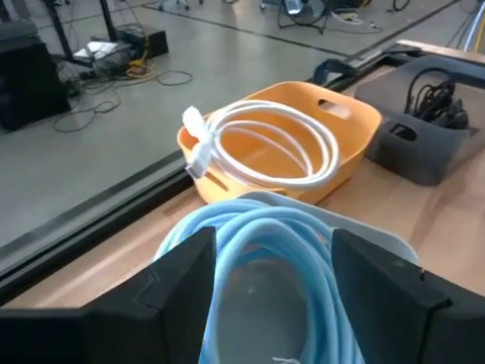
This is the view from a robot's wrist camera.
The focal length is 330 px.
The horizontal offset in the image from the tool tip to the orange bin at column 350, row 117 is 11.6 cm right.
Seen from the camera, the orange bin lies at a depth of 39.5 cm.
